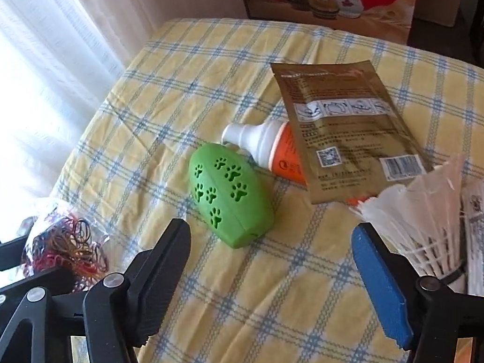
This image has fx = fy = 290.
> Looking from the bottom of the picture upward, is the brown sachet at <348, 127> seen earlier than the shuttlecock?
No.
> Zoomed in at the top of this image and scrolling down, which of the shuttlecock or the brown sachet at <348, 127> comes into view first?
The brown sachet.
> Turn the picture a quarter turn clockwise: would the brown sachet at <348, 127> be below or above the shuttlecock?
Above.
> A vertical line sweeps across the photo from left to right. Which does it reach last, the brown sachet at <348, 127> or the shuttlecock?
The shuttlecock.
